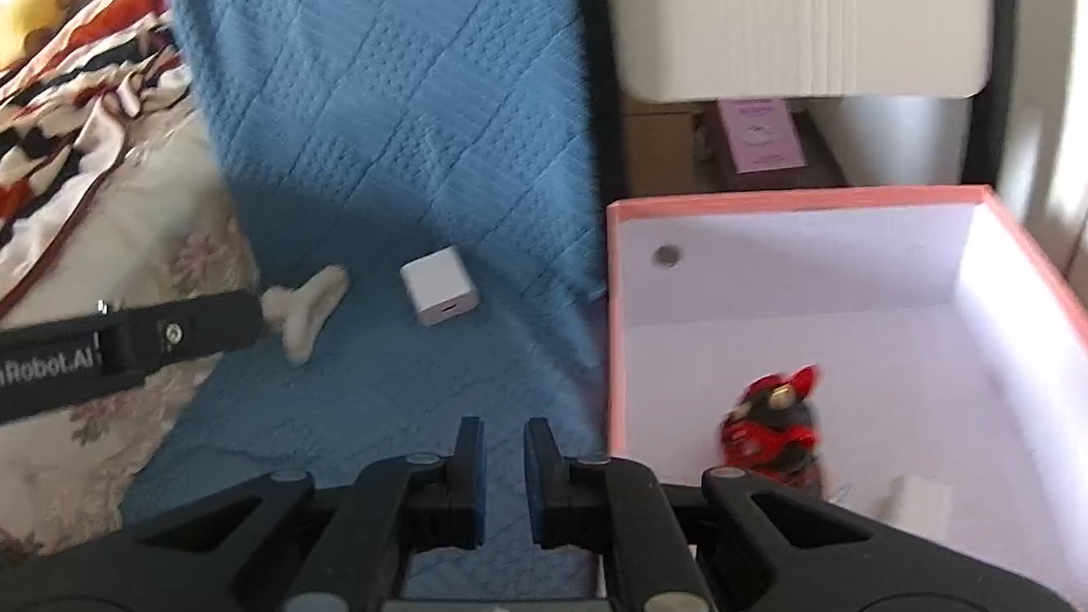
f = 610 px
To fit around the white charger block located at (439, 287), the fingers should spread 2.1 inches.
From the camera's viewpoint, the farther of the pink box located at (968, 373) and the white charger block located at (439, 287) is the white charger block.
